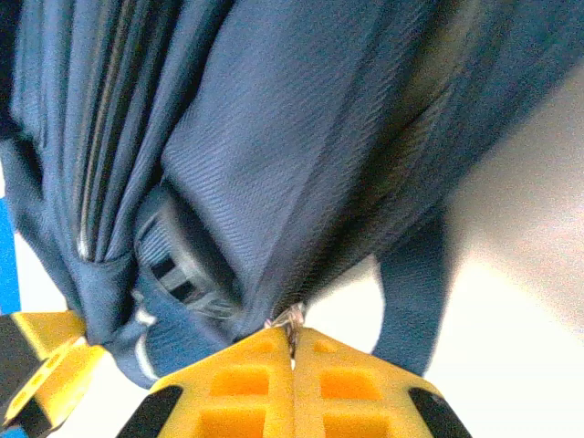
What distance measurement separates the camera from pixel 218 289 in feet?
0.400

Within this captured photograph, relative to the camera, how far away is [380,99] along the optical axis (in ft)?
0.282

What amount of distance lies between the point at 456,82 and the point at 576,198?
0.127 feet

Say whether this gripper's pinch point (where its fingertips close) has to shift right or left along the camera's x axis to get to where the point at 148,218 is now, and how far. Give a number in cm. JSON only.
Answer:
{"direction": "left", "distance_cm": 5.5}

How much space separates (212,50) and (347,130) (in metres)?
0.047

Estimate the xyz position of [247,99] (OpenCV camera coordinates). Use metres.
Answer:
(-0.011, -0.032, 0.095)

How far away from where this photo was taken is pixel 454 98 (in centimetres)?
8.8

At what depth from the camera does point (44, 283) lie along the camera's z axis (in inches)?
24.62

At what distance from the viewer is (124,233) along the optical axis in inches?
5.89

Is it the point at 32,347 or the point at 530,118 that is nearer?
the point at 530,118

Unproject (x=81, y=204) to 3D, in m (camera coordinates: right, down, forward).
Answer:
(-0.084, -0.006, 0.143)

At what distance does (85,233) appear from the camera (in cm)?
15.0

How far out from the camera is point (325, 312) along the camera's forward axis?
157mm

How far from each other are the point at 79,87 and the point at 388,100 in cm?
10.0

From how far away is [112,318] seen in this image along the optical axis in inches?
7.39

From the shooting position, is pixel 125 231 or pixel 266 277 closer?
pixel 266 277

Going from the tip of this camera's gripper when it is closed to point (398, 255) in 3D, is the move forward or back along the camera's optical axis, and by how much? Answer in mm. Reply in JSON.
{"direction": "forward", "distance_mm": 35}

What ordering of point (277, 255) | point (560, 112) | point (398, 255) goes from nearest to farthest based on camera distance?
point (560, 112) → point (277, 255) → point (398, 255)

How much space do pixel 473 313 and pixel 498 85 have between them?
6.3 cm

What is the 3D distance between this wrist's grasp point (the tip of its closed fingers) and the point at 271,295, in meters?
0.023

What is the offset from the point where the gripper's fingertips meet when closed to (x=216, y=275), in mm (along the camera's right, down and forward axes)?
(-27, -14, 29)

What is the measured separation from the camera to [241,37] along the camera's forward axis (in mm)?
94

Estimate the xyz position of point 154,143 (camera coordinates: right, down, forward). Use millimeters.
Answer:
(-47, -26, 124)

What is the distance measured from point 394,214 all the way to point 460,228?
0.020 meters

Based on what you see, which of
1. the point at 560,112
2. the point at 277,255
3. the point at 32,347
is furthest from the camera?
the point at 32,347

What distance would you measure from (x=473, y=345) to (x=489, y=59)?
0.079 m

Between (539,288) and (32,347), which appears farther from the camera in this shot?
(32,347)
